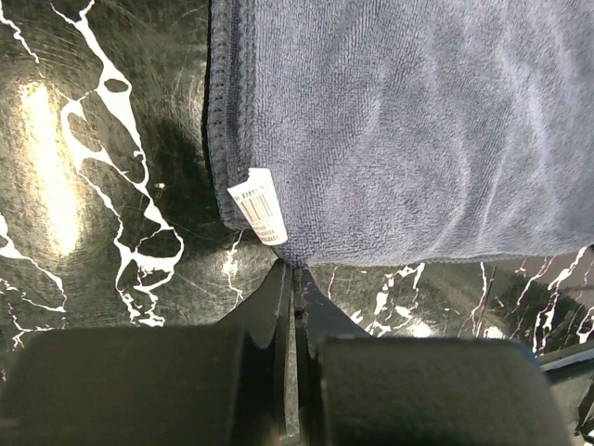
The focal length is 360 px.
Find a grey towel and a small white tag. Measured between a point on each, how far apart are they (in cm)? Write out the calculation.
Grey towel: pixel (421, 129), depth ≈ 16.5 cm
Small white tag: pixel (254, 195), depth ≈ 13.0 cm
Difference in the image plane ≈ 8.0 cm
Depth difference = 16.5 - 13.0 = 3.5 cm
Distance = √(difference in the image plane² + depth difference²) = √(8.0² + 3.5²) = 8.7 cm
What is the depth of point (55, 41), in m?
0.113
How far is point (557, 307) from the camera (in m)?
0.280
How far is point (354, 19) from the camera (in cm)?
14.0
